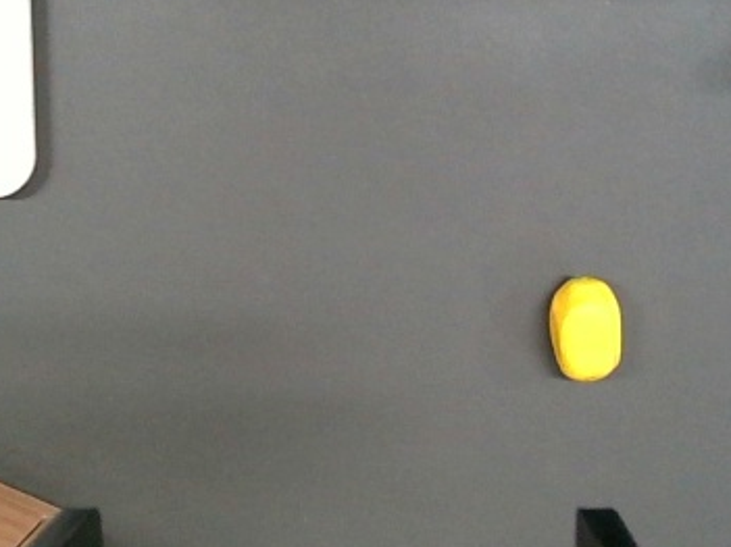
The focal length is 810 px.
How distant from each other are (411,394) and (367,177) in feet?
0.576

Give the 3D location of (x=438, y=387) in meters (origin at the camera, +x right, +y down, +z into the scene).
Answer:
(0.058, 0.091, 0.640)

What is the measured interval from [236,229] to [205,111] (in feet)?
0.304

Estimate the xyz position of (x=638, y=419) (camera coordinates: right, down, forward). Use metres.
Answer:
(0.217, 0.116, 0.638)

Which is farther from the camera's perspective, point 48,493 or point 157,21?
point 48,493

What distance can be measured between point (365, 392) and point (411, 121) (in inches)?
8.51

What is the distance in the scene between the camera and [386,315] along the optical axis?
24.78 inches

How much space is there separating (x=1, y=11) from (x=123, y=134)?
0.126m

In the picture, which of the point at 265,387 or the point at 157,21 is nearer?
the point at 157,21

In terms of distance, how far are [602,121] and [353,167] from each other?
0.189 meters

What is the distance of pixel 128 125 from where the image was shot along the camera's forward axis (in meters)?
0.608

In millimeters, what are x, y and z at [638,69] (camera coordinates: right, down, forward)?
(200, -150, 581)

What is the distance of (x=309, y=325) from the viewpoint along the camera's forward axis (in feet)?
2.081

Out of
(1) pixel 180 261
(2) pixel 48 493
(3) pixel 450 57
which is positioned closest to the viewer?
(3) pixel 450 57

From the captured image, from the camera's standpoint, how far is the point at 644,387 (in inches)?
24.88

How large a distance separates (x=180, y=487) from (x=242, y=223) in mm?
229

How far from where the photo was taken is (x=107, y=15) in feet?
1.939

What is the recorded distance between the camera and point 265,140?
0.605 meters

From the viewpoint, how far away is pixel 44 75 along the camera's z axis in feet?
1.978

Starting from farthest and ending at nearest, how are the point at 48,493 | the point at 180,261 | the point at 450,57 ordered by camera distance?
1. the point at 48,493
2. the point at 180,261
3. the point at 450,57

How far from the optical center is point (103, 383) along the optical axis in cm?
65.3

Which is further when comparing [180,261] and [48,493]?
[48,493]

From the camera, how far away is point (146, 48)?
1.952 ft
